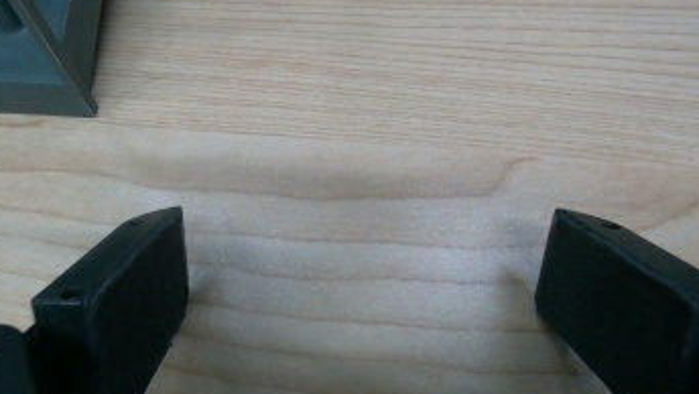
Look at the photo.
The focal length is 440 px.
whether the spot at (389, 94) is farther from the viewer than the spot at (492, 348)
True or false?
True.
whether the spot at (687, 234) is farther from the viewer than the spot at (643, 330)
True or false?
True.
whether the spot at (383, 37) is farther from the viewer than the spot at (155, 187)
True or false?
True.
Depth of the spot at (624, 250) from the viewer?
0.073 m.
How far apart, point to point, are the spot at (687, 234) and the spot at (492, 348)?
0.061 m.
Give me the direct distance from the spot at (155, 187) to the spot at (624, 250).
0.104 m.
